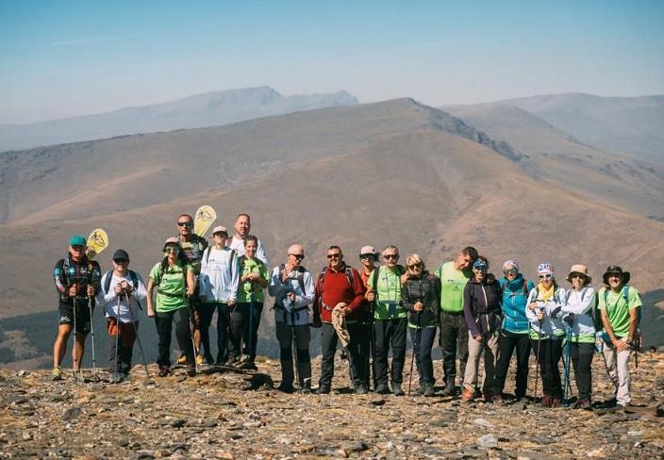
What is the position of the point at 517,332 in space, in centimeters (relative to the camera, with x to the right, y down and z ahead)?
(276, 152, 1339)

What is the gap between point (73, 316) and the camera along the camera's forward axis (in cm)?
1328

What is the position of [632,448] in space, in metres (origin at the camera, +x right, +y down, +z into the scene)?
(3.52, 2.56, 10.53)

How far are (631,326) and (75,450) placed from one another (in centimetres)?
776

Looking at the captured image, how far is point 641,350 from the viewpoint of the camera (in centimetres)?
1329

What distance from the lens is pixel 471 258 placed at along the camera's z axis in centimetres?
1354

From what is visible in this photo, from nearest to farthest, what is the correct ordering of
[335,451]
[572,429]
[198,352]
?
[335,451] < [572,429] < [198,352]

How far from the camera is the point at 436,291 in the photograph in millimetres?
13578

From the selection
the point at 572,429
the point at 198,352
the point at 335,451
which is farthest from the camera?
the point at 198,352

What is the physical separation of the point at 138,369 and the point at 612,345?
24.3ft

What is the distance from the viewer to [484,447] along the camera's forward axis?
10.4 metres

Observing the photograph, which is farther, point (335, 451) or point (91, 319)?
point (91, 319)

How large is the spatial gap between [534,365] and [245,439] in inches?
422

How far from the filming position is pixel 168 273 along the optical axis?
44.1 ft

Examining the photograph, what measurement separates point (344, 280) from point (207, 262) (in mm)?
2209

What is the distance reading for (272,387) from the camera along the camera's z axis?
1367 centimetres

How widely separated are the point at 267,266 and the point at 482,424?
171 inches

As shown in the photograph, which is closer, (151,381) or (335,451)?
(335,451)

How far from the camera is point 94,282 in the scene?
43.7 ft

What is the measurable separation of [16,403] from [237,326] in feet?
12.4

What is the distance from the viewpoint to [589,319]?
42.6 ft

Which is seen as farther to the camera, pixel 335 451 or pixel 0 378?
pixel 0 378

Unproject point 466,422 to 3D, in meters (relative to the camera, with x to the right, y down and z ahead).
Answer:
(1.76, 2.52, 11.77)
